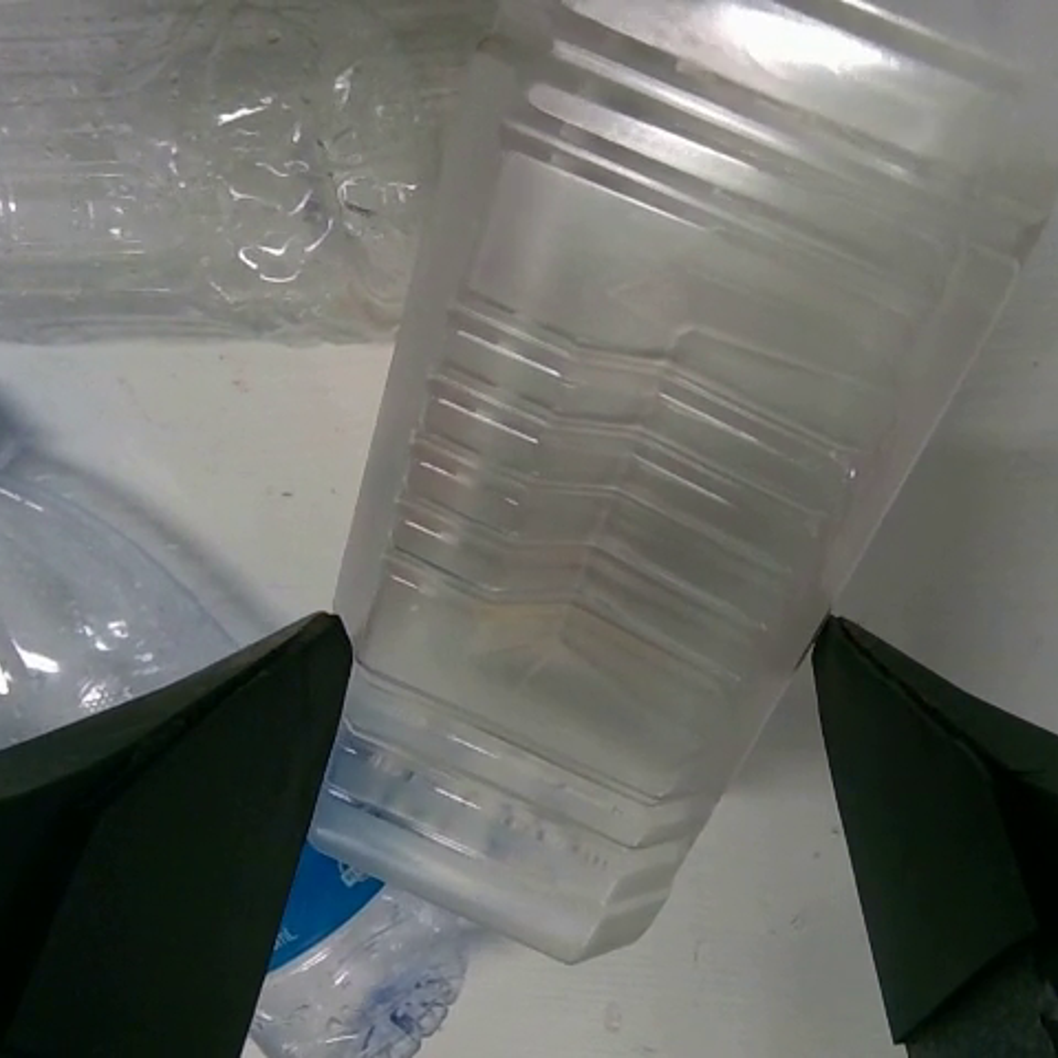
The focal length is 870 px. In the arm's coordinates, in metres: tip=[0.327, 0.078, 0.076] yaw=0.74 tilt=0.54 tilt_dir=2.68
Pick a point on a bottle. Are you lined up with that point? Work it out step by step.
Bottle: pixel (139, 166)
Where the gripper would land: (650, 509)
Gap right in the picture ≈ -0.120 m
Gap up in the picture ≈ 0.077 m
Picture right, in the arm's axes = (cos(yaw), sin(yaw)) = (cos(0.74), sin(0.74)) = (0.738, 0.674)
Picture up, in the arm's axes = (-sin(yaw), cos(yaw)) = (-0.674, 0.738)
Move = gap right × picture right + gap up × picture up = -0.120 × (0.738, 0.674) + 0.077 × (-0.674, 0.738) = (-0.140, -0.024) m
New position = tip + move = (0.327, 0.078) + (-0.140, -0.024) = (0.187, 0.054) m
Length of the move = √((-0.140)² + (-0.024)²) = 0.142 m
Lined up (within 0.02 m)? 0.142 ≥ 0.02, so no
